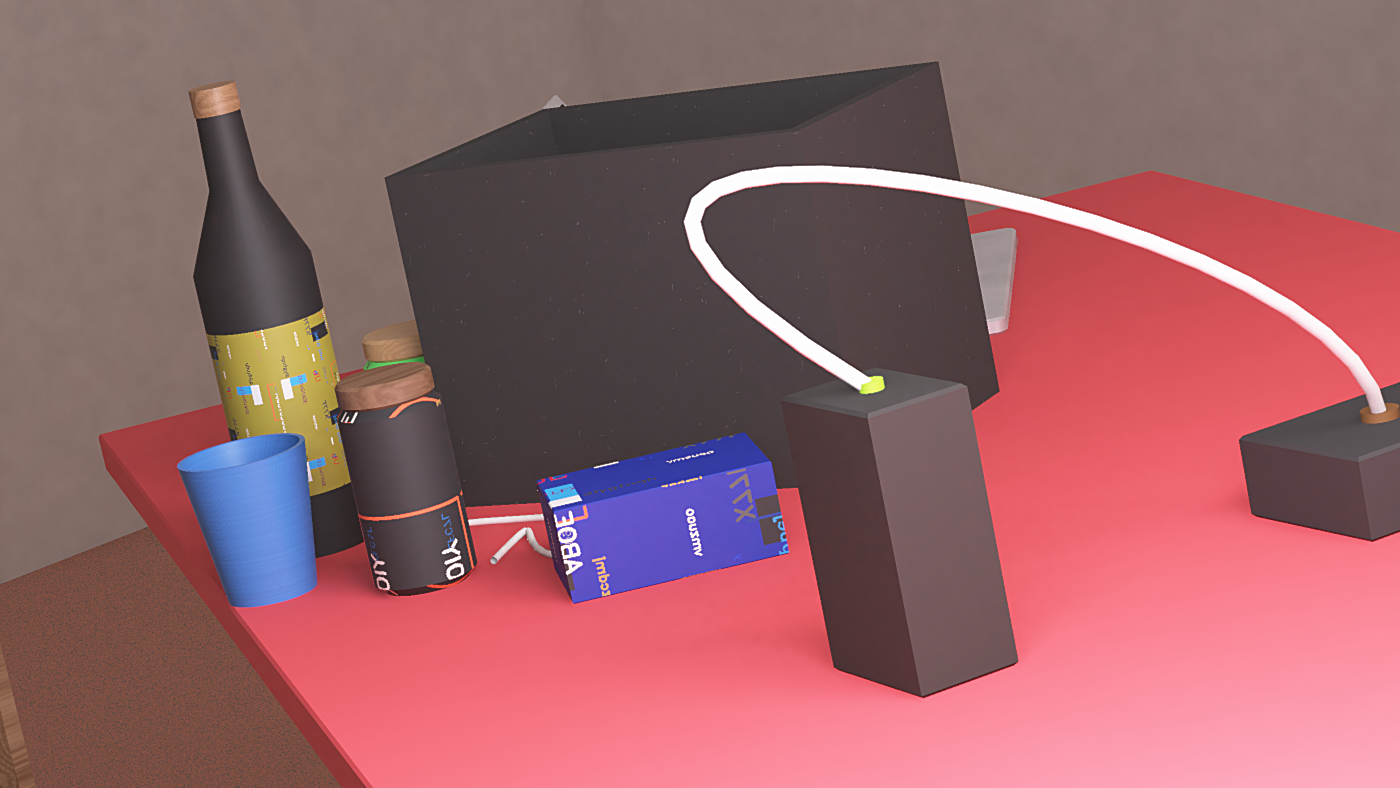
measured depth of the box at (662, 517): 2.16 meters
the bottle at (267, 318) observed depth: 2.36 meters
the jar at (404, 479) camera range: 2.24 meters
Euclidean distance the jar at (404, 479) to the cup at (255, 516): 0.11 meters
straight-line distance the box at (662, 517) to the bottle at (267, 318): 0.34 meters
pixel (438, 434) camera range: 2.24 meters
